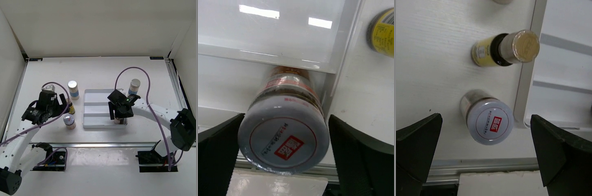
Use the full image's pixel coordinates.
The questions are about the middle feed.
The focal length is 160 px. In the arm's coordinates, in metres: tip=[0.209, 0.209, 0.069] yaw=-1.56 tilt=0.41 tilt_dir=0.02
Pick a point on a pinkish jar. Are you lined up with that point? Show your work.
Pinkish jar: pixel (284, 141)
Going straight down, the gripper lands at: (286, 118)
Error right in the image ≈ 0.000 m
Error up in the image ≈ 0.012 m (measured in the arm's xy plane; from this camera angle, the point appears below the landing spot)
Image right, in the arm's axes = (cos(yaw), sin(yaw)) = (cos(-1.56), sin(-1.56)) = (0.011, -1.000)
Image up, in the arm's axes = (-sin(yaw), cos(yaw)) = (1.000, 0.011)
Move = error right × image right + error up × image up = 0.000 × (0.011, -1.000) + 0.012 × (1.000, 0.011) = (0.012, 0.000) m
Target = tip + move = (0.209, 0.209) + (0.012, 0.000) = (0.221, 0.209) m
Distance to move = √(0.012² + 0.000²) = 0.012 m
Lined up (within 0.02 m)? 0.012 < 0.02, so yes
